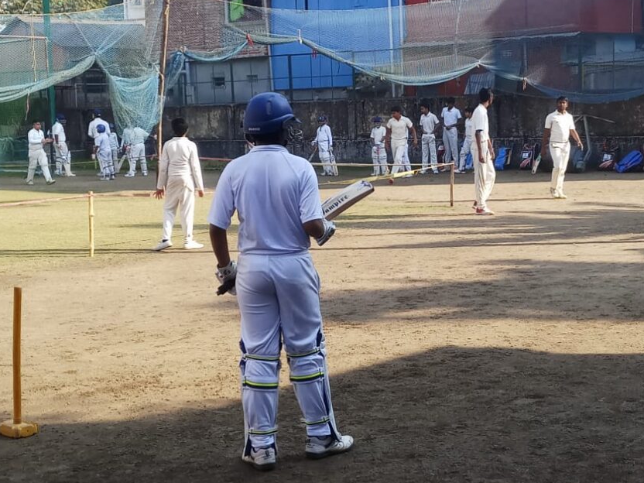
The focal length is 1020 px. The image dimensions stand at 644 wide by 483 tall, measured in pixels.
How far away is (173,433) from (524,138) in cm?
2373

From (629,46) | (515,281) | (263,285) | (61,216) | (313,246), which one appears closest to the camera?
(263,285)

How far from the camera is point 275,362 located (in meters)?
5.39

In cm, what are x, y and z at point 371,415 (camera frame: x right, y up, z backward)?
(30, -107, -623)

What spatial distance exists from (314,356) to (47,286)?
6833 millimetres

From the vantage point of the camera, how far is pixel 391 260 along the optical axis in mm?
12509

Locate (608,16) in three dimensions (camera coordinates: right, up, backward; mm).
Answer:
(7204, 5664, -25514)

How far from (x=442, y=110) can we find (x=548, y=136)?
10.7 meters

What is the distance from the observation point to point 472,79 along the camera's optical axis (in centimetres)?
2910

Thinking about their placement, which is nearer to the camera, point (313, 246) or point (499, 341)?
point (499, 341)

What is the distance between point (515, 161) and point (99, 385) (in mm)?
22978

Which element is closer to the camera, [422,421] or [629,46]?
[422,421]

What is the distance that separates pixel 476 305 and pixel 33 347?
399 cm

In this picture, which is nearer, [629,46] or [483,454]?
[483,454]

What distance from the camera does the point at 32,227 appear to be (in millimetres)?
17448

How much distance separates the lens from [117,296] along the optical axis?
10.7 m

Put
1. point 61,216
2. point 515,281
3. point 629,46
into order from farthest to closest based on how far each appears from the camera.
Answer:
1. point 629,46
2. point 61,216
3. point 515,281

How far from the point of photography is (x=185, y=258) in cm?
1337

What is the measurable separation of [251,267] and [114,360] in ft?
9.74

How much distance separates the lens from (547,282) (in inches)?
411

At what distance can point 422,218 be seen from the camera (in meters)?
17.0

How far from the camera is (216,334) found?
8719 mm

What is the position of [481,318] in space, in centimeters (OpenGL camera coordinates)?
(140, -68, -890)
